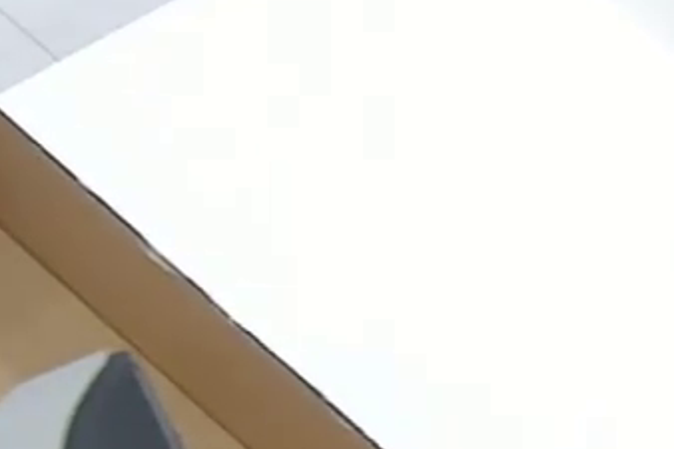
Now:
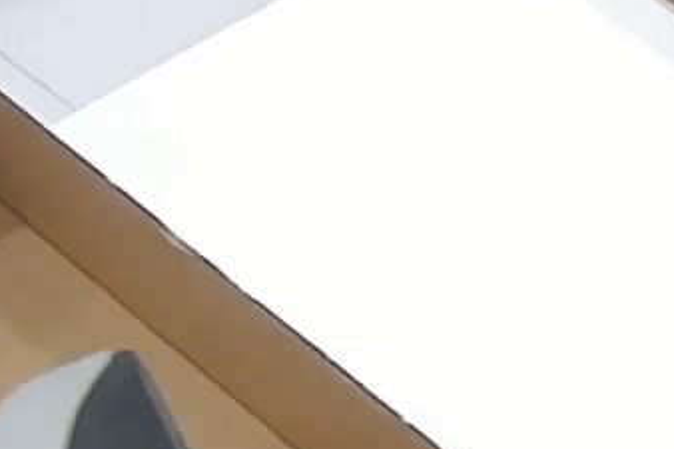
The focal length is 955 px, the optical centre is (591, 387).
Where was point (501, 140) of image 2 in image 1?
[497, 131]
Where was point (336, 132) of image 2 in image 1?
[321, 114]
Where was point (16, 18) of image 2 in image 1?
out of view
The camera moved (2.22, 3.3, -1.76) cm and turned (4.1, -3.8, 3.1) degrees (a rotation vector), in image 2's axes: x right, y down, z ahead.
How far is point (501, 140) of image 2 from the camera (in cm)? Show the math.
In image 1: (497, 131)
Lens distortion: small
Without the rotation = (497, 131) rotated by (-4.1, 3.8, -3.1) degrees = (550, 208)
Parallax in y = 208 - 140 = 68 px
Pixels from centre = 208 - 387 = -179 px
Depth = (focal length * move down - pixels from centre * move ahead) / parallax = (955 * 3.3 - (-179) * (-1.76)) / 68 = (3151.5 - 315.04) / 68 = 2836.46 / 68 = 41.7 cm
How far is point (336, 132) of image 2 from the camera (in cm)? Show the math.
In image 1: (321, 114)
Lens distortion: small
Without the rotation = (321, 114) rotated by (-4.1, 3.8, -3.1) degrees = (380, 203)
Parallax in y = 203 - 132 = 71 px
Pixels from centre = 203 - 387 = -184 px
Depth = (focal length * move down - pixels from centre * move ahead) / parallax = (955 * 3.3 - (-184) * (-1.76)) / 71 = (3151.5 - 323.84) / 71 = 2827.66 / 71 = 39.8 cm
